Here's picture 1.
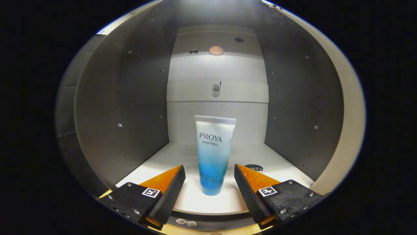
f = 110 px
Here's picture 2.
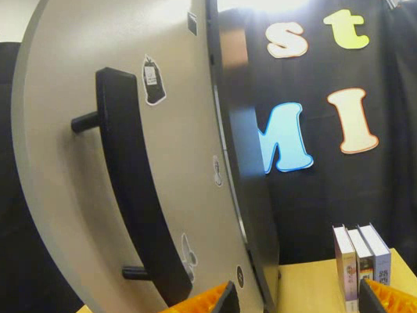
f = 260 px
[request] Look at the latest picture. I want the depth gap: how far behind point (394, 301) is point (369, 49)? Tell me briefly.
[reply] About 773 millimetres.
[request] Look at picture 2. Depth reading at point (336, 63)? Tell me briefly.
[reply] The depth is 902 millimetres.
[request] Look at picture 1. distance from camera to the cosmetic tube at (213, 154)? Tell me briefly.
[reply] 105 millimetres, roughly.
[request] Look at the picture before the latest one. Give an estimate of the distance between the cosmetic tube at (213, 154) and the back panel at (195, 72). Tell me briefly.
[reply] It's about 309 millimetres.
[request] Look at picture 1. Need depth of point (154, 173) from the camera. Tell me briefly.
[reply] Roughly 169 millimetres from the viewpoint.
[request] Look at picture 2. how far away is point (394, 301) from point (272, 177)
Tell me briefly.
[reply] 914 millimetres or so.
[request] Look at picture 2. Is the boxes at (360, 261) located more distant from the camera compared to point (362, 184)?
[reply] No
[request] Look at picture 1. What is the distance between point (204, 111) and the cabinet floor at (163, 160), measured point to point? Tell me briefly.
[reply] approx 198 millimetres
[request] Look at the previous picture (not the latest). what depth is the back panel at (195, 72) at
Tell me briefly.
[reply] Somewhere near 311 millimetres.
